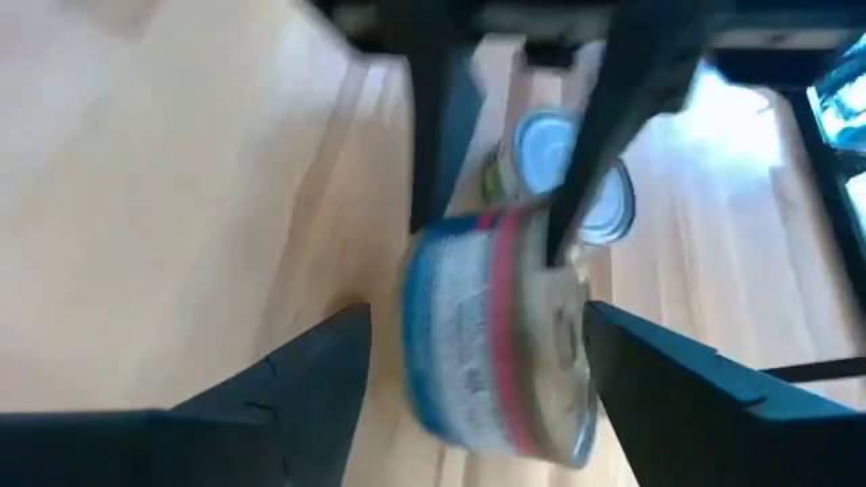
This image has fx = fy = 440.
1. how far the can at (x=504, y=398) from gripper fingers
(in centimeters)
2.7 cm.
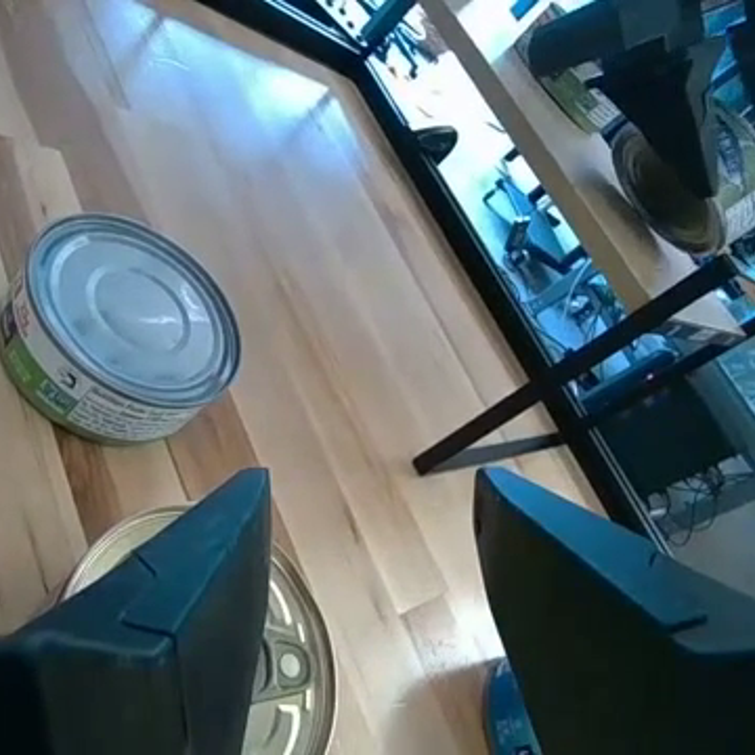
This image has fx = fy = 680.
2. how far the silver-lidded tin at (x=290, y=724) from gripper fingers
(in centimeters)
11.0 cm.
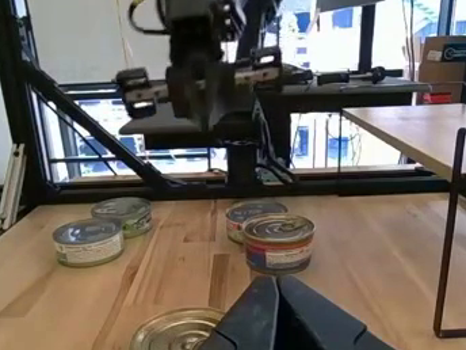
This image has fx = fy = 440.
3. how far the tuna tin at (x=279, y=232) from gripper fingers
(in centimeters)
39.2 cm.
